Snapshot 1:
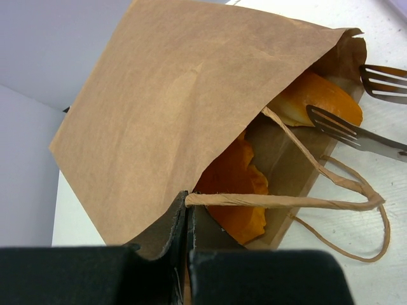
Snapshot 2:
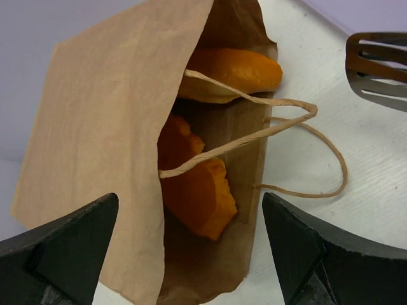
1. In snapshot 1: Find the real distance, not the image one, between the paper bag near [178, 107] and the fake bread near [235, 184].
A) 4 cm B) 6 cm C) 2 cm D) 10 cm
D) 10 cm
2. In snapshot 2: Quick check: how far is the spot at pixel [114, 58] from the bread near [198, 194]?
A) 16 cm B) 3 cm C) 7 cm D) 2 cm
A) 16 cm
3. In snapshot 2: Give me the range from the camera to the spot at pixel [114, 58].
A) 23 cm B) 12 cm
A) 23 cm
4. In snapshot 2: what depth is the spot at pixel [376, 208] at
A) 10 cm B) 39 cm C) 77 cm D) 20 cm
D) 20 cm
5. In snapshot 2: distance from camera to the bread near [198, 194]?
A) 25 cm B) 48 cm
A) 25 cm
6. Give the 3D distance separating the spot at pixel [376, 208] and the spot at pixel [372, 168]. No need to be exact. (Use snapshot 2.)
3 cm
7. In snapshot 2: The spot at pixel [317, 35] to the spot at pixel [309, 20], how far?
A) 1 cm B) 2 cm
B) 2 cm
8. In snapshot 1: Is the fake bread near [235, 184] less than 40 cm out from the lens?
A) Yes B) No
A) Yes
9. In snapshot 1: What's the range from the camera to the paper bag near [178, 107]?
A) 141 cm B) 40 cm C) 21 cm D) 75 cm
C) 21 cm
